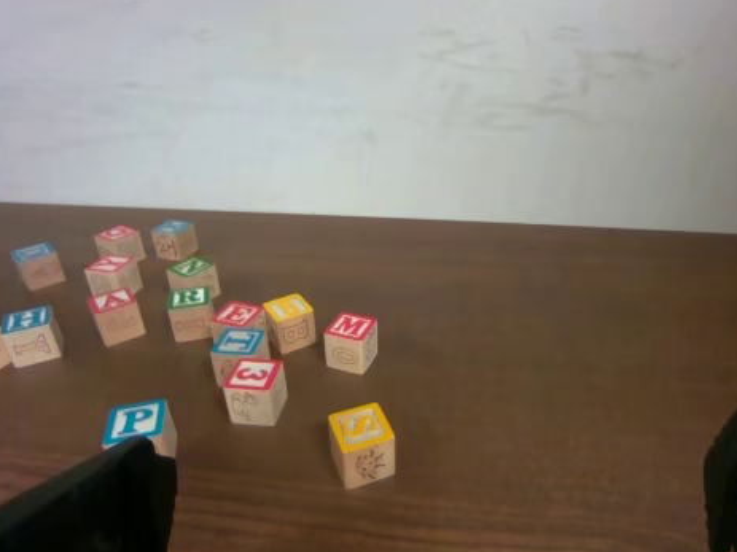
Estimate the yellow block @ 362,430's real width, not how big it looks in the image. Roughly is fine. 3 cm
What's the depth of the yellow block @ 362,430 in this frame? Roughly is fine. 29 cm
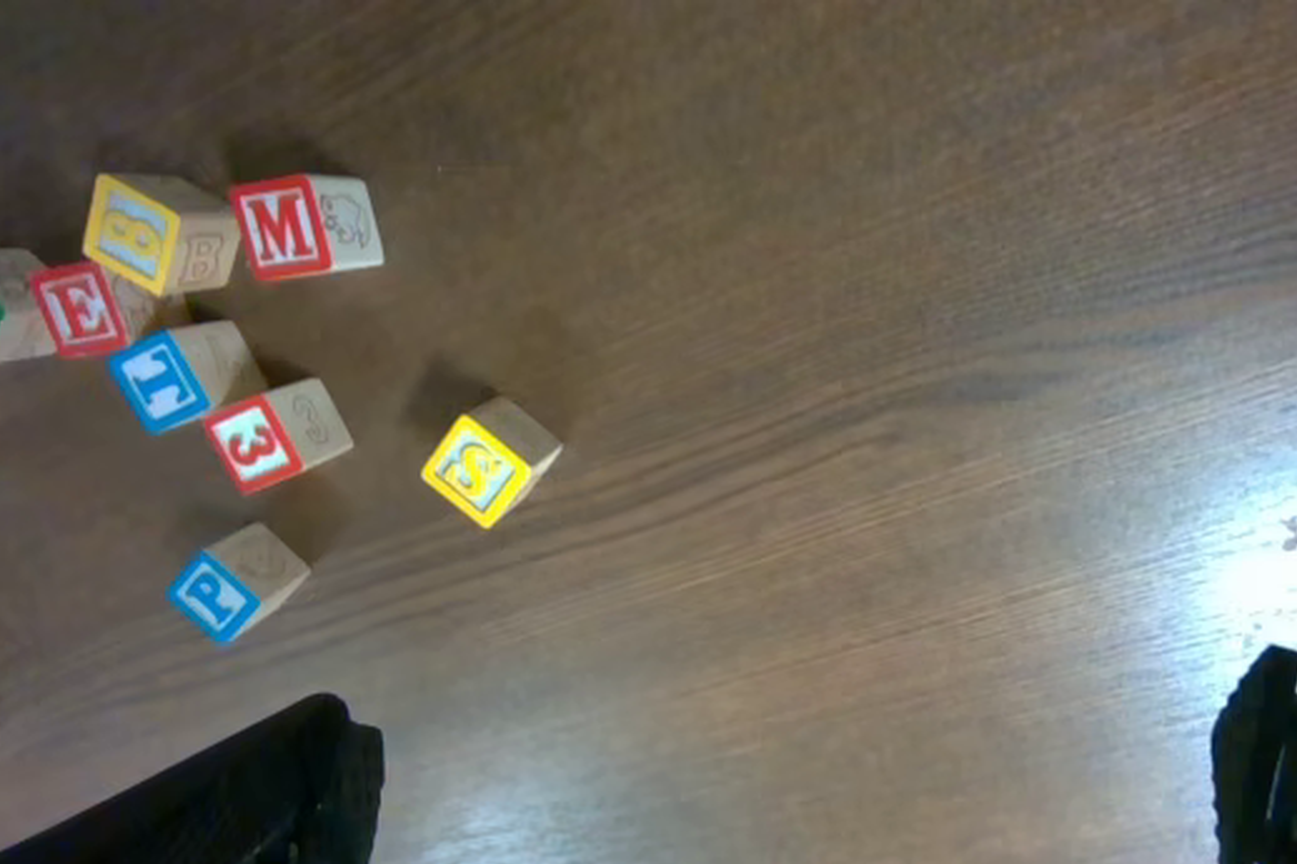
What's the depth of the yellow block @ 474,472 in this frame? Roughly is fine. 28 cm
